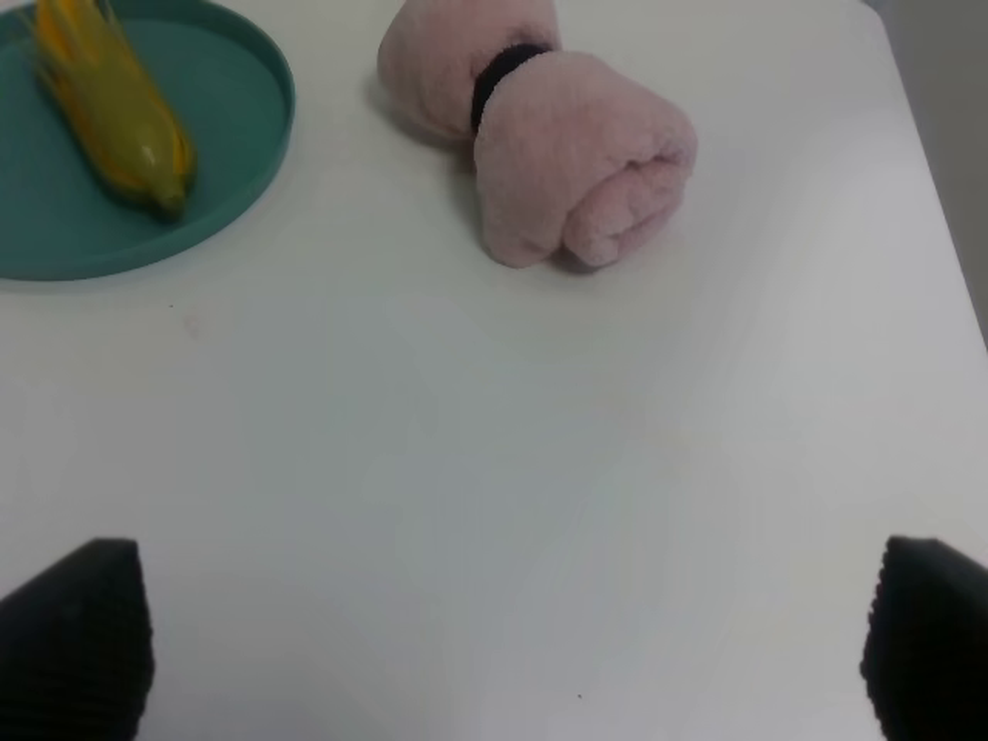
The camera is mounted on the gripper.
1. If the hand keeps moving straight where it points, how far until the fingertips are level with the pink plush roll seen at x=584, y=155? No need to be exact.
33 cm
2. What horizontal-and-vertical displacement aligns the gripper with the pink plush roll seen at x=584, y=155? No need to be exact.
Right 5 cm, up 0 cm
